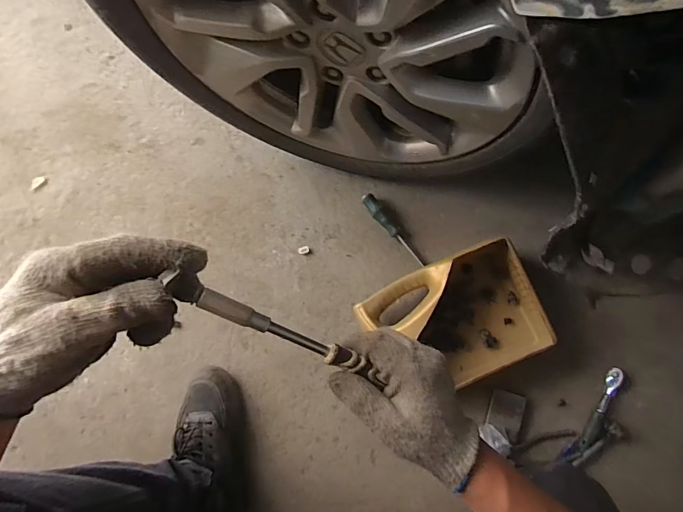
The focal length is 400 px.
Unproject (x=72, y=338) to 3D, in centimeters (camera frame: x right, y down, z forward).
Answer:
(-15.6, 4.9, 25.3)

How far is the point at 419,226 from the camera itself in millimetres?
763

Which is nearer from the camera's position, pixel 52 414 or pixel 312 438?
pixel 312 438

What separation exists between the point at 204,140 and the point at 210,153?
31 millimetres

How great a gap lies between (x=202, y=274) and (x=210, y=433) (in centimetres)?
30.8

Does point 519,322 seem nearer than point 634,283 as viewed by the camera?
No

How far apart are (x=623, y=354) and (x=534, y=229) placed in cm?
27.2

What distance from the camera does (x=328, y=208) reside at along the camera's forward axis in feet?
2.613

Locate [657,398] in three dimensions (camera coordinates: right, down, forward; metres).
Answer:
(0.555, 0.249, 0.628)

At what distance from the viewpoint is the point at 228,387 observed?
0.714m

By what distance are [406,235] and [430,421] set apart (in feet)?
1.650

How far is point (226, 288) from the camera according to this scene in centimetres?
80.6

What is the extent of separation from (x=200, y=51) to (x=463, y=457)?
59.6 cm

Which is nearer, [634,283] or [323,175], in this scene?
[634,283]

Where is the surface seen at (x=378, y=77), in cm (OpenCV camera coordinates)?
(5.4, -24.1, 54.5)

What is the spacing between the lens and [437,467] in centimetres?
30.5

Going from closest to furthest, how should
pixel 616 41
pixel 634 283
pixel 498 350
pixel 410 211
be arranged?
pixel 616 41
pixel 634 283
pixel 498 350
pixel 410 211

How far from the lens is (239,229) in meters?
0.813

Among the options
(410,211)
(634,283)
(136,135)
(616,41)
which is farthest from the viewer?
(136,135)

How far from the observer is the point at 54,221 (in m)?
0.856

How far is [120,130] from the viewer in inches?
35.01

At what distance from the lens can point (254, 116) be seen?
0.692 meters

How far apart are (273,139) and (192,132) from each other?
0.741 feet
